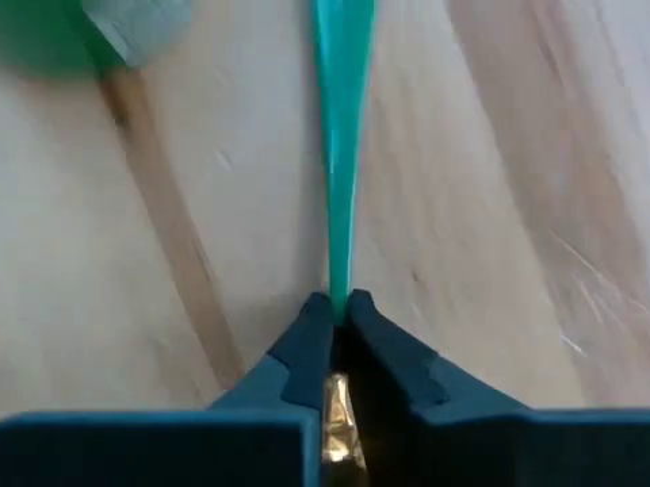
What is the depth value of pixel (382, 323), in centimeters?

9.0cm

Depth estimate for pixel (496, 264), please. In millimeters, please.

97mm

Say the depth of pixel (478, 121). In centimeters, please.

9.4cm

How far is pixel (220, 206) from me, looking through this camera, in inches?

3.4in

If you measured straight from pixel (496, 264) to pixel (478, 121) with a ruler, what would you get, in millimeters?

31mm

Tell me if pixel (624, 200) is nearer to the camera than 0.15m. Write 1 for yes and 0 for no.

1

